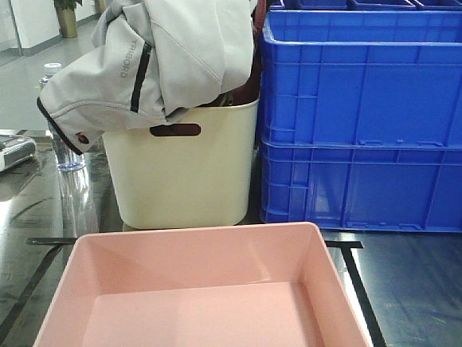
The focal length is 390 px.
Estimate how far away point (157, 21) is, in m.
0.457
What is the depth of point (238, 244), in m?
0.543
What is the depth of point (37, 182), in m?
0.840
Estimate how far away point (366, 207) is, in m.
0.673
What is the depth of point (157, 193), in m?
0.640
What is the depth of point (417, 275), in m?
0.597
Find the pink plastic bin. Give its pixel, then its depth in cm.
(279, 281), 57.4 cm
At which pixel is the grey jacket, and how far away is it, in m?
(166, 41), 0.459 m
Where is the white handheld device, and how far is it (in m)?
(0, 152), 0.829 m
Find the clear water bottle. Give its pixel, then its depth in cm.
(69, 159), 86.7 cm
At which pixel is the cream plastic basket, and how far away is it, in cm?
(194, 169), 62.6 cm
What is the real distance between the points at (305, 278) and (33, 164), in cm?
67.5
